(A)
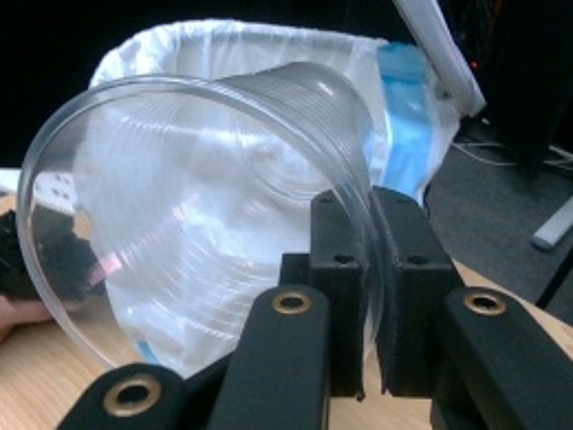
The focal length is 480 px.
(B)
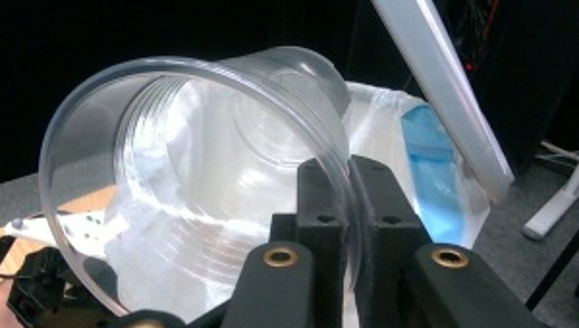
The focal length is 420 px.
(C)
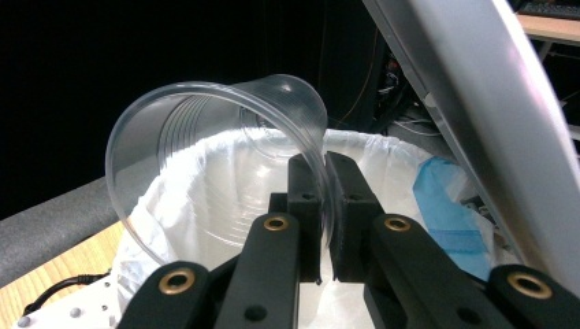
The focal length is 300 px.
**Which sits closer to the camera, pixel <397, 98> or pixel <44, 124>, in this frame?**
pixel <44, 124>

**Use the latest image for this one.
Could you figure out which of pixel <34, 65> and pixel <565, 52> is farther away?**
pixel <565, 52>

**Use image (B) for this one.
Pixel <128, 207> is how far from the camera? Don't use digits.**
seventeen centimetres

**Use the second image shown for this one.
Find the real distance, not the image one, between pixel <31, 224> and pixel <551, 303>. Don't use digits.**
one hundred thirty-four centimetres

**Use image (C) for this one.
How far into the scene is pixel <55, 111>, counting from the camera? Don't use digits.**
one hundred two centimetres

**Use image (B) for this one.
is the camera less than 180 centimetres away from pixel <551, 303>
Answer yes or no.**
yes

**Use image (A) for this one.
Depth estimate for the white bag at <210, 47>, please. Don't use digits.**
thirty-seven centimetres

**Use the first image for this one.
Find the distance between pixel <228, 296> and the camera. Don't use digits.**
seventeen centimetres

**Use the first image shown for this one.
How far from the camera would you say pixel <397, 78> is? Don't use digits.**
twenty-six centimetres

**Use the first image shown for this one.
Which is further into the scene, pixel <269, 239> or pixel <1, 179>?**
pixel <1, 179>

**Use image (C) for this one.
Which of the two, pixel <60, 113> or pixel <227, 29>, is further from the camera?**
pixel <227, 29>

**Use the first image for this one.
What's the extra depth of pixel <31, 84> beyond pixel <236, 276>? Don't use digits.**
one hundred twelve centimetres

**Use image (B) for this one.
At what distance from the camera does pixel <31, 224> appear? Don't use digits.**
twenty-nine centimetres

